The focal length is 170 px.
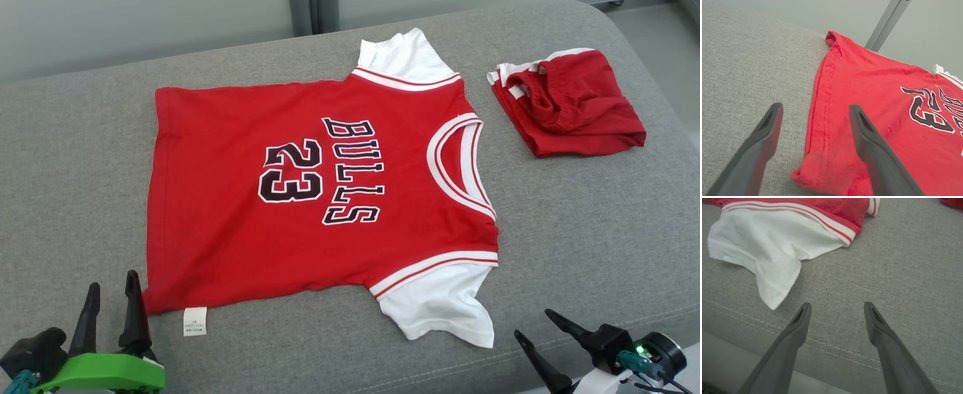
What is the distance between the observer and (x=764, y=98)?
16.3 centimetres

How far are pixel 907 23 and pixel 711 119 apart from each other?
0.707 m

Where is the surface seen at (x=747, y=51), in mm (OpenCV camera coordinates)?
(-106, -58, 203)

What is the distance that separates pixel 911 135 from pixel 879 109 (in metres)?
0.047

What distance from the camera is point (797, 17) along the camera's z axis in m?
0.589

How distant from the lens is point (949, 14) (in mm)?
646

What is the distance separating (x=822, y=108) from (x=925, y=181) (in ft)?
0.398

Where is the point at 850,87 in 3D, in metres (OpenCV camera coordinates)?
(0.023, -0.014, 0.230)

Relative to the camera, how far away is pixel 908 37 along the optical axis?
68.9 cm

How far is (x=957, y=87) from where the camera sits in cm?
37.4

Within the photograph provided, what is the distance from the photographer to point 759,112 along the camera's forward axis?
0.491 feet

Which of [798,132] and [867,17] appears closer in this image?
[798,132]

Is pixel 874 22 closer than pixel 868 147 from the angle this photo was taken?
No

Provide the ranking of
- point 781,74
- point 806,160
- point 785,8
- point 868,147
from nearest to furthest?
point 868,147, point 806,160, point 781,74, point 785,8

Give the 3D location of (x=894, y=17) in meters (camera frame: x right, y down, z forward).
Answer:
(0.221, -0.286, 0.638)

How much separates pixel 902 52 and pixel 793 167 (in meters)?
0.718

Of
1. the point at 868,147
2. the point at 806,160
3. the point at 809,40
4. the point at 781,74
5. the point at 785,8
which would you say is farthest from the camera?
the point at 785,8

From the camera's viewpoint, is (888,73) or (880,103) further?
(888,73)

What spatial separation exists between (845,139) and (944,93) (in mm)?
253

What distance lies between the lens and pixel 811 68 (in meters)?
0.231

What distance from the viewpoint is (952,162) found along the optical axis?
0.202m

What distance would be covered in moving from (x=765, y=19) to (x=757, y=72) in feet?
0.544

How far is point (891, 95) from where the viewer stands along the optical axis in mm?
248
